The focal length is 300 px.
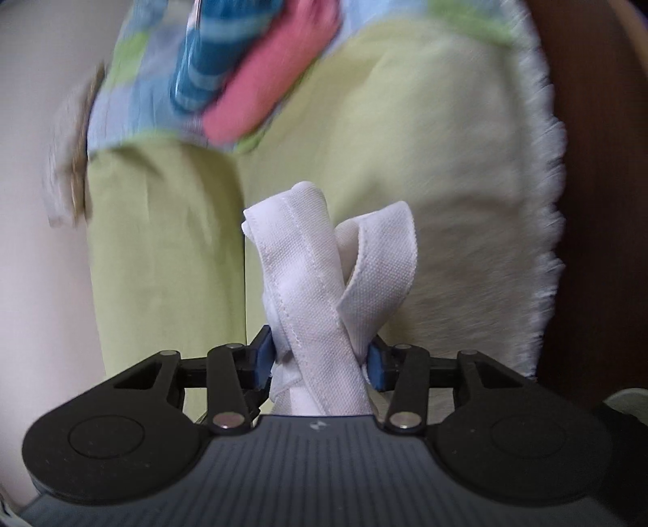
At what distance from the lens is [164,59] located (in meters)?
0.57

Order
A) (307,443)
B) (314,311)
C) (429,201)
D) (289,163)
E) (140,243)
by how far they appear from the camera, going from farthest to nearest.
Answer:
1. (140,243)
2. (289,163)
3. (429,201)
4. (314,311)
5. (307,443)

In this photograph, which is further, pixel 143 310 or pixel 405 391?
pixel 143 310

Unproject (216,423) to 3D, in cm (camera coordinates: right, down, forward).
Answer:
(-2.1, 3.4, 5.5)

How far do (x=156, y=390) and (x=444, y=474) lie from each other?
68 mm

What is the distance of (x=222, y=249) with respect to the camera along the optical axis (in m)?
0.71

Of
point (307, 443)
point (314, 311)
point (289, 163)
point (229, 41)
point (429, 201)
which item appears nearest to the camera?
point (307, 443)

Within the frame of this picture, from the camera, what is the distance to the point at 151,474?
0.04 metres

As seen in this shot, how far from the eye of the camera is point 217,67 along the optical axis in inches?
12.99

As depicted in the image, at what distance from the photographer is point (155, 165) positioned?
2.077 feet

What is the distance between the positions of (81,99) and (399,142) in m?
0.85

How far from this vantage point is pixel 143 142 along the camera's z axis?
23.55 inches

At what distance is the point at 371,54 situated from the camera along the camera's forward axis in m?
0.22

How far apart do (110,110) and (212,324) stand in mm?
615

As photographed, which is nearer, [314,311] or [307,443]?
[307,443]

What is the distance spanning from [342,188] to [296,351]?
173 millimetres

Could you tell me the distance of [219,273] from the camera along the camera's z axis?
0.71 m

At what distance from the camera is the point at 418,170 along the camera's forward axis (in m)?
0.20

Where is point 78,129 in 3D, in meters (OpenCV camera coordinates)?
(-0.631, -0.346, 0.554)

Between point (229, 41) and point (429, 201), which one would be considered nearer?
point (429, 201)

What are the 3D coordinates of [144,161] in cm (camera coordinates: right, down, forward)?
(-42.1, -24.0, 62.3)

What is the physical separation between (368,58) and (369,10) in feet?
0.19

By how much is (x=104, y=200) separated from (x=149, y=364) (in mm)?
739
